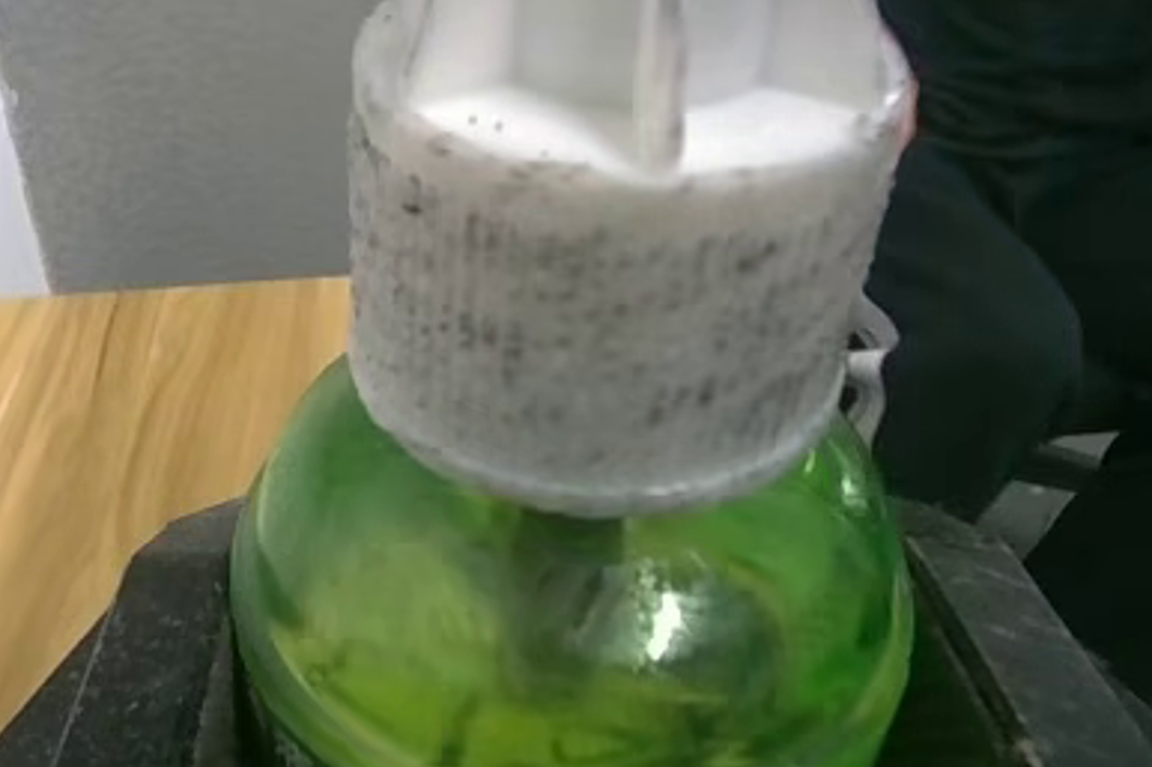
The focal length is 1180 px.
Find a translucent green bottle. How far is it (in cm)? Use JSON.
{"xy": [577, 747], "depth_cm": 6.1}
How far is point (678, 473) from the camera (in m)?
0.06
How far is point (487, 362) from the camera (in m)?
0.06
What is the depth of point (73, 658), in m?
0.07
